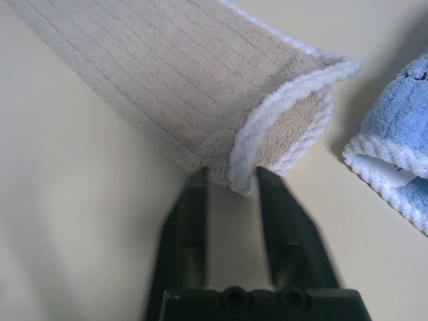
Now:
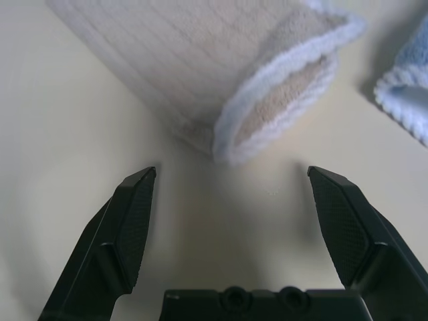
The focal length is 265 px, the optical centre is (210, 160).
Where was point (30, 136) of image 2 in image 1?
[37, 178]
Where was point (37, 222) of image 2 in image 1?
[46, 265]
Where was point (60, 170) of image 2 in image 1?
[68, 211]
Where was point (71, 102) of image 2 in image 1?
[77, 143]
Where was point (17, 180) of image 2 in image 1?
[25, 223]
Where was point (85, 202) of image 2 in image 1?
[96, 242]
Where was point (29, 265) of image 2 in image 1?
[39, 311]
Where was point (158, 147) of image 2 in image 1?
[166, 185]
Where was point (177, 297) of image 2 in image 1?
on the gripper
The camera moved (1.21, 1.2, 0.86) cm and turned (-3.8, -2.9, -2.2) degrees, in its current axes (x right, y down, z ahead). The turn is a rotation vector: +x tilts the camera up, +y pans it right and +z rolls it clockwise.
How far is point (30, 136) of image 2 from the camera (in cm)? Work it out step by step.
In image 1: (37, 178)
Lens distortion: small
With the camera's turn undone = (37, 178) rotated by (3.8, 2.9, 2.2) degrees = (56, 154)
Parallax in x = 56 − 30 = 26 px
Pixels from centre = 56 − 210 = -154 px
Depth = (focal length × move right − pixels from centre × move ahead) / parallax = (265 × 1.21 − (-154) × 0.86) / 26 = (320.65 − (-132.44)) / 26 = 453.09 / 26 = 17.4 cm
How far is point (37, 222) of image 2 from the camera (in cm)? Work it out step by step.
In image 1: (46, 265)
Lens distortion: small
With the camera's turn undone = (46, 265) rotated by (3.8, 2.9, 2.2) degrees = (64, 237)
Parallax in x = 64 − 37 = 27 px
Pixels from centre = 64 − 210 = -146 px
Depth = (focal length × move right − pixels from centre × move ahead) / parallax = (265 × 1.21 − (-146) × 0.86) / 27 = (320.65 − (-125.56)) / 27 = 446.21 / 27 = 16.5 cm
